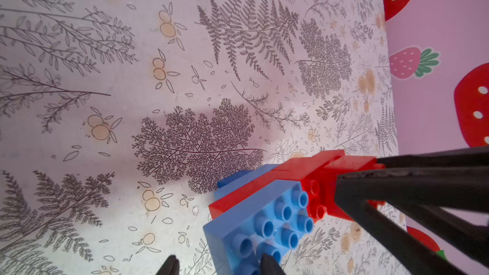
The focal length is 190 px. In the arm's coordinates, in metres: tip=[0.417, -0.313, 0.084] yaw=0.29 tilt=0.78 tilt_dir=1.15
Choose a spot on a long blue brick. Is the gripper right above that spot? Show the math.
Long blue brick: pixel (266, 224)
Spot straight below the gripper: (222, 261)
Offset right in the picture: about 0.015 m
Offset up in the picture: about 0.018 m
Picture right, in the arm's axes = (cos(yaw), sin(yaw)) = (cos(0.29), sin(0.29)) = (0.958, 0.286)
Picture up, in the arm's axes = (-sin(yaw), cos(yaw)) = (-0.286, 0.958)
Move = offset right * picture right + offset up * picture up = 0.015 * (0.958, 0.286) + 0.018 * (-0.286, 0.958) = (0.009, 0.022) m
Target = tip + move = (0.417, -0.313) + (0.009, 0.022) = (0.426, -0.291) m
Distance to move = sqrt(0.009^2 + 0.022^2) = 0.024 m
Lined up (within 0.02 m)? 0.024 >= 0.02, so no
